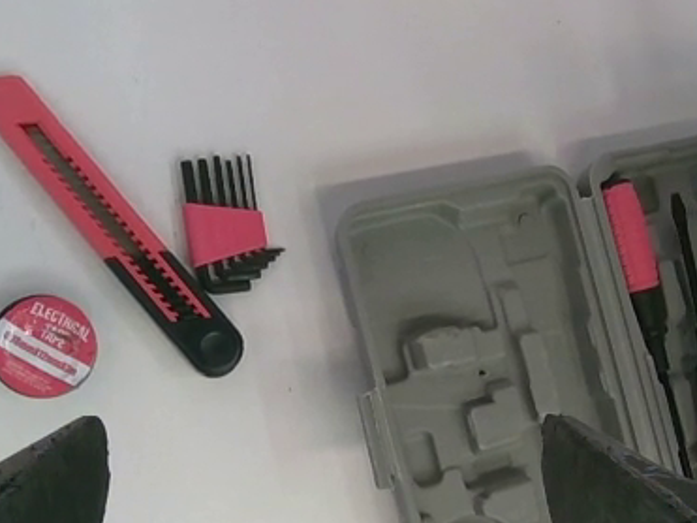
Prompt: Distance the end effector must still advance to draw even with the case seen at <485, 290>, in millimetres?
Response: About 162 millimetres

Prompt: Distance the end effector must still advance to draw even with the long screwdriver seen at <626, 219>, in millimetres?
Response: About 192 millimetres

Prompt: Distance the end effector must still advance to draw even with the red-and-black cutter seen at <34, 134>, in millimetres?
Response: About 186 millimetres

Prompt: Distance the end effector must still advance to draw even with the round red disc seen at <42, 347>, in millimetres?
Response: About 110 millimetres

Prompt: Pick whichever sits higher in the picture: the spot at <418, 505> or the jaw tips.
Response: The jaw tips

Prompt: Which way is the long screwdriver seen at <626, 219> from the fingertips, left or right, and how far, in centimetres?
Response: Right by 14.6 centimetres

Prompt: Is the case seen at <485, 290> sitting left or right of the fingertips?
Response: Right

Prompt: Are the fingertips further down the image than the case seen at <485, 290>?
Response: Yes

